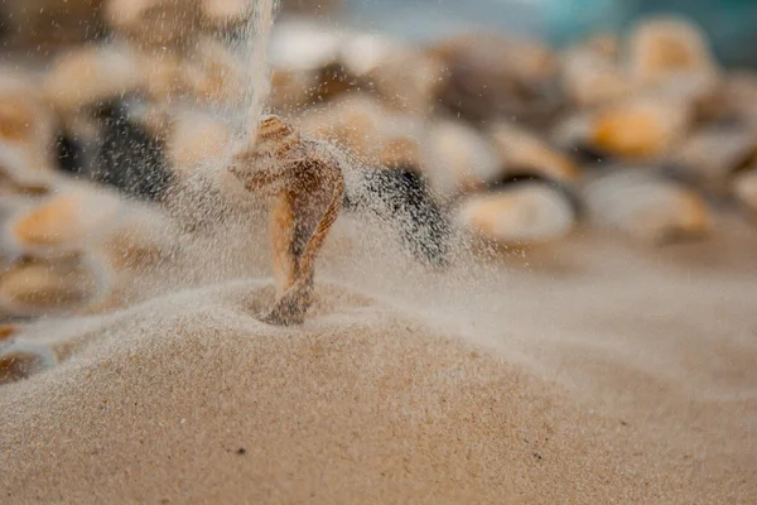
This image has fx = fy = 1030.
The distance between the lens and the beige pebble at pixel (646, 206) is 0.235 m.
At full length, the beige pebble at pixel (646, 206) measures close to 0.030 m.
